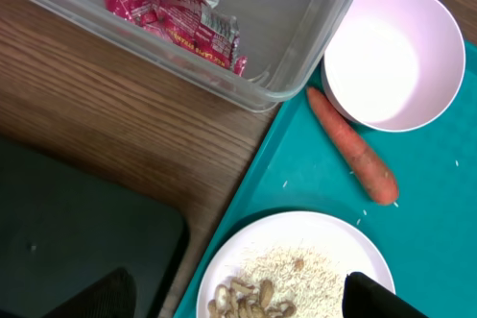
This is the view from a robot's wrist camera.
The Euclidean distance from the gripper fingertips to the carrot at [372, 173] is 22.2 centimetres.
